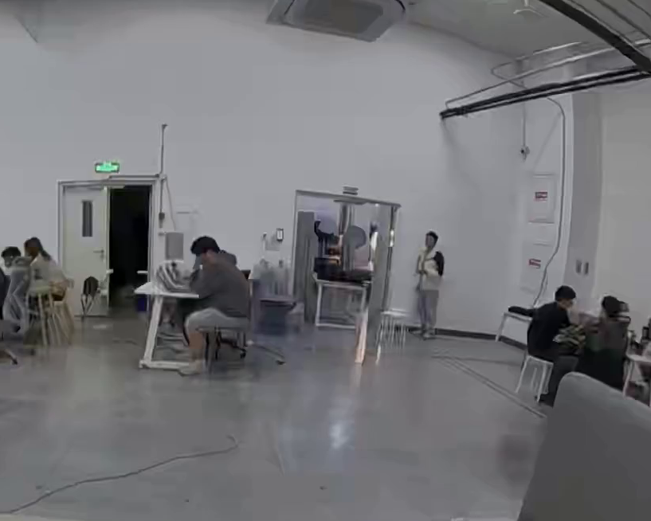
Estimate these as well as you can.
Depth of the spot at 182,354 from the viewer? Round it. about 405 centimetres
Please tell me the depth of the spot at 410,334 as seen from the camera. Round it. about 739 centimetres
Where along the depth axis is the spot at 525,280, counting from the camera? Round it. about 771 centimetres
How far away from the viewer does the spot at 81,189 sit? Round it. about 594 centimetres
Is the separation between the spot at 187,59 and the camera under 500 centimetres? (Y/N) N
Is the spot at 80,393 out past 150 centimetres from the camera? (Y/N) Y
